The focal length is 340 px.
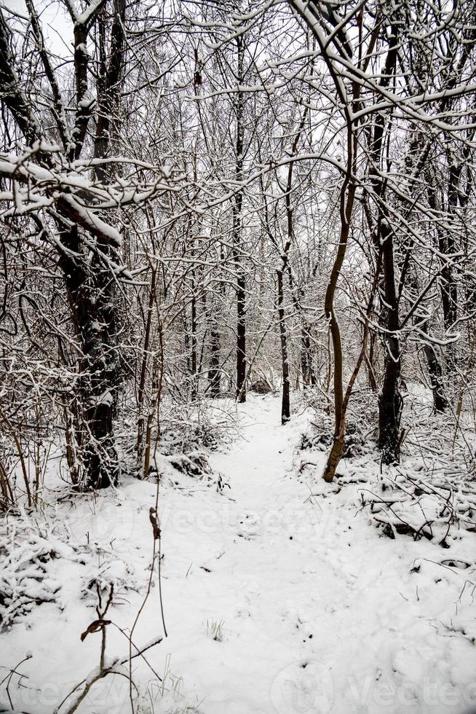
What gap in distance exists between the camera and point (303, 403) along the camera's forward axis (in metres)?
10.4

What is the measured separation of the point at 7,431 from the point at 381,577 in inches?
153

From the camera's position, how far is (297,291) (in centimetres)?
978

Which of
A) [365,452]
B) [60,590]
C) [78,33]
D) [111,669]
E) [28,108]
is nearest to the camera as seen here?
[111,669]

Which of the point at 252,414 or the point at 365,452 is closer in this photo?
the point at 365,452

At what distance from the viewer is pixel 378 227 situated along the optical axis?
5039 millimetres

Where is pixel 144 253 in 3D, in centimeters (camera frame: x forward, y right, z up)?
(368, -102, 112)

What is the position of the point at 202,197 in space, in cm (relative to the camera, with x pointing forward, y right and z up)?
(423, -44, 200)

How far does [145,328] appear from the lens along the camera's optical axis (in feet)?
15.9

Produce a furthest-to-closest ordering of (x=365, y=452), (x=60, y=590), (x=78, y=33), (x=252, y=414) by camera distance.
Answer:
(x=252, y=414)
(x=365, y=452)
(x=78, y=33)
(x=60, y=590)

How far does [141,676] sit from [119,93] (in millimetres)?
6222

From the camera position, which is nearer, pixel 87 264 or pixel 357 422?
pixel 87 264

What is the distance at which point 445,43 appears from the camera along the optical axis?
5.13m

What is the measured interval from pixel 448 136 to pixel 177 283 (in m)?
3.94

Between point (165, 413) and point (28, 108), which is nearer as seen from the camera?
point (28, 108)

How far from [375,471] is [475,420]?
163cm

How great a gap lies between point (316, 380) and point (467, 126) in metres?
5.85

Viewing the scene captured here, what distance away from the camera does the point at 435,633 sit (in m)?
2.47

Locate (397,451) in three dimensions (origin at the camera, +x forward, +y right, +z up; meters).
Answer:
(5.07, 2.40, -1.42)

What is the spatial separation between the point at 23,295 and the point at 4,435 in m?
1.49

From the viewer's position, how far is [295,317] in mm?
10203

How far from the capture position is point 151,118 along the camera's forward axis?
4.96 meters

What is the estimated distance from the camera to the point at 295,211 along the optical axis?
11156 millimetres
